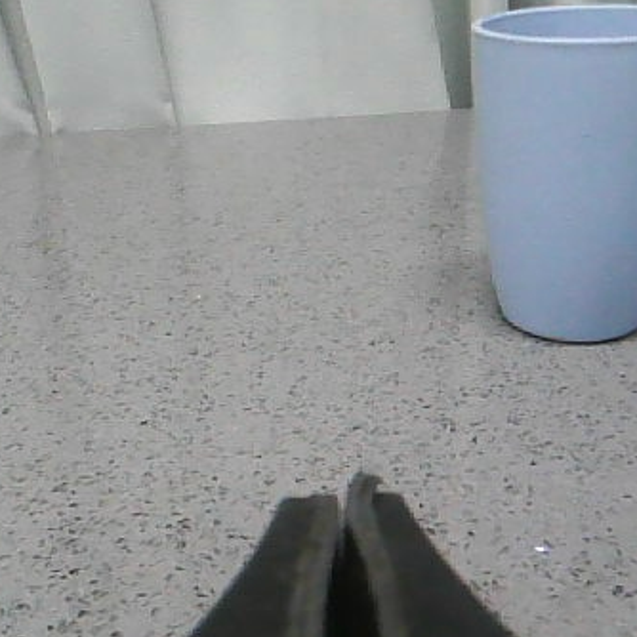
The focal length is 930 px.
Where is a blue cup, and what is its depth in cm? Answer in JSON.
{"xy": [590, 94], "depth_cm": 27.8}
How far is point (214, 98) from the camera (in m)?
0.662
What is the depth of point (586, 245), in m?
0.306
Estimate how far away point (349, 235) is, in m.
0.444
